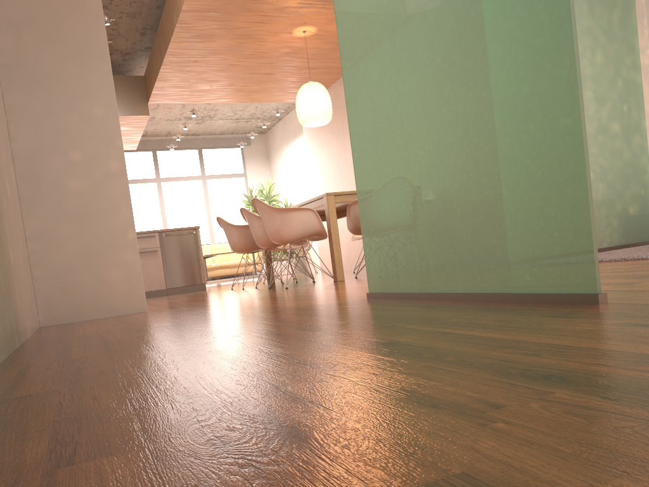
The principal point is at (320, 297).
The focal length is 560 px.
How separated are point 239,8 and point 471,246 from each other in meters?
4.69

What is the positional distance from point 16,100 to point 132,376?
3.33 m

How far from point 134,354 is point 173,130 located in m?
11.4

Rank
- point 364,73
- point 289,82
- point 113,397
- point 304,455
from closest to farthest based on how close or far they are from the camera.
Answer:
point 304,455 < point 113,397 < point 364,73 < point 289,82

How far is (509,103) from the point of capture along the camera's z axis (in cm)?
171

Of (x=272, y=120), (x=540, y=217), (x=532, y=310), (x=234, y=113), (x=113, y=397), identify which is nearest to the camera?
(x=113, y=397)

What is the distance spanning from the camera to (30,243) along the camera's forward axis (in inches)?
150

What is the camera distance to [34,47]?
3.82 meters

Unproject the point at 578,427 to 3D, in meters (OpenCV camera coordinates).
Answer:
(0.28, 0.14, 0.60)

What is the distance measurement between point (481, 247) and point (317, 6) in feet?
15.6

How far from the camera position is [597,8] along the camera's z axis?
439 cm

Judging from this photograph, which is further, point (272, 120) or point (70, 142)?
point (272, 120)

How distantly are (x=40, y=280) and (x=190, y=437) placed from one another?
3.58 metres

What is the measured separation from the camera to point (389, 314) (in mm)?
1913

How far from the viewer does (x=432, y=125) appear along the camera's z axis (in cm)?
207

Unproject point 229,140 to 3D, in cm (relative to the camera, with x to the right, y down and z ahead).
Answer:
(-213, -367, 1305)

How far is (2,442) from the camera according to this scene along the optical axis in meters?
0.84

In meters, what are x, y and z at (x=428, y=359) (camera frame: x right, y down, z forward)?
(0.20, 0.12, 1.06)

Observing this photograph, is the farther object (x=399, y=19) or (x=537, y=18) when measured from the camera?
(x=399, y=19)

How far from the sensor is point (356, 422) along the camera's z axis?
2.36 feet

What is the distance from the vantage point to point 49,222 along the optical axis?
12.7 ft

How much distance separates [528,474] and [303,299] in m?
2.76

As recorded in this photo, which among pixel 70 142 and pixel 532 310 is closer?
pixel 532 310
